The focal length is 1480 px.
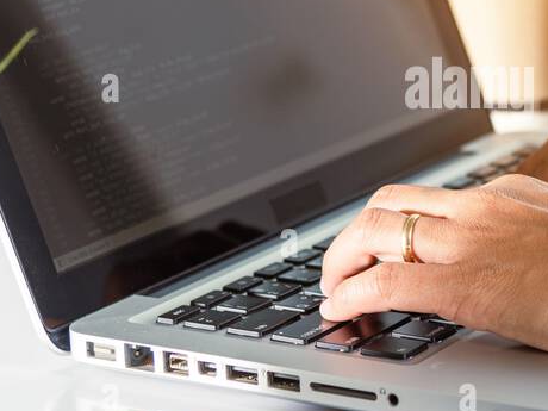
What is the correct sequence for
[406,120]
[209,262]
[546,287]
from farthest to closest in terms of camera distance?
[406,120] > [209,262] > [546,287]

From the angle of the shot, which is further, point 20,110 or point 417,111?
point 417,111

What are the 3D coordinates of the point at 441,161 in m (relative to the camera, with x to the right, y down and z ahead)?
(0.13, -0.03, 1.17)

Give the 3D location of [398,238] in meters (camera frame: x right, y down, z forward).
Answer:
(0.07, 0.02, 0.81)

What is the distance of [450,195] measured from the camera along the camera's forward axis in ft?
2.75

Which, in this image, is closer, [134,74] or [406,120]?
[134,74]

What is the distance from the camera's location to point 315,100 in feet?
3.53

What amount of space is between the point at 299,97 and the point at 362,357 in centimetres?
34

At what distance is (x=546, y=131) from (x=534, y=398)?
1.90 feet

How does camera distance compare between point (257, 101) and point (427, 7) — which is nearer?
point (257, 101)

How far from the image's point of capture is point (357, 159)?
1092 mm

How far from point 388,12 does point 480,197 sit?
380 mm

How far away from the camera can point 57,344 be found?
851 mm

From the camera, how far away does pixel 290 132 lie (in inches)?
41.1

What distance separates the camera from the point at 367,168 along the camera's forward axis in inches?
43.1

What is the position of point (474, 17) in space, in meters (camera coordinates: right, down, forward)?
(0.19, -0.18, 1.40)

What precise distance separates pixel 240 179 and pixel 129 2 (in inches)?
5.3

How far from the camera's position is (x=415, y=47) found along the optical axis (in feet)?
3.92

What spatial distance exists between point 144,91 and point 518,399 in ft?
1.19

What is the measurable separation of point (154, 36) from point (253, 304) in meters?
0.21

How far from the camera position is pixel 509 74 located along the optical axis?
140cm

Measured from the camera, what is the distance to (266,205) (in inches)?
39.4

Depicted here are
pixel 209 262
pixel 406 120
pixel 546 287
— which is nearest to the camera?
pixel 546 287
